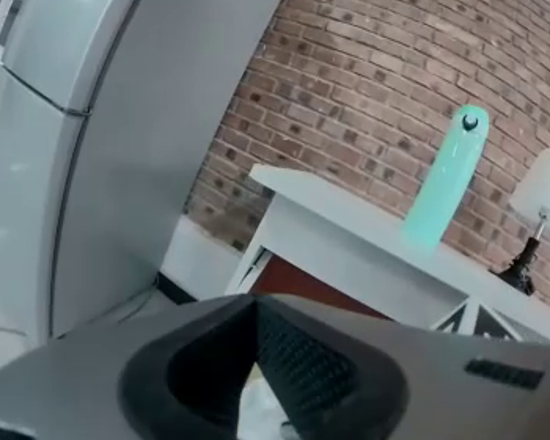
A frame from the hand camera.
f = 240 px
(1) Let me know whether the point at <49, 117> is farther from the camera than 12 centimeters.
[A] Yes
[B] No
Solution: [A]
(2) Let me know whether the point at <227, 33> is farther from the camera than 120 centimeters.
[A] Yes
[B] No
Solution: [B]
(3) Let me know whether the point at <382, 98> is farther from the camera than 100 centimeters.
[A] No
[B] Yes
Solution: [A]
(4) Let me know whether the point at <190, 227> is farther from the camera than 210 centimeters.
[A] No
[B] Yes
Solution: [A]
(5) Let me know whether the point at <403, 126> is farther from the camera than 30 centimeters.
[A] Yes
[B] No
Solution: [A]
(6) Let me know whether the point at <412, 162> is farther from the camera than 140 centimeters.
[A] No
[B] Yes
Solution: [A]
